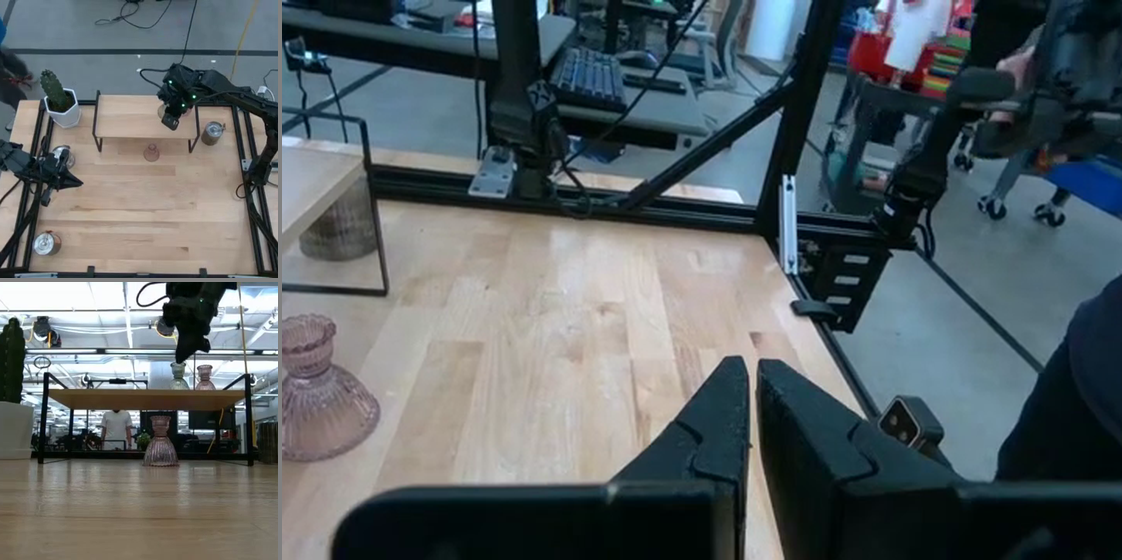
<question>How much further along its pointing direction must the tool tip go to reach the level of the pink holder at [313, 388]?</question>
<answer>20.4 centimetres</answer>
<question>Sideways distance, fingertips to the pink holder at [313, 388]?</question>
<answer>left by 28.0 centimetres</answer>
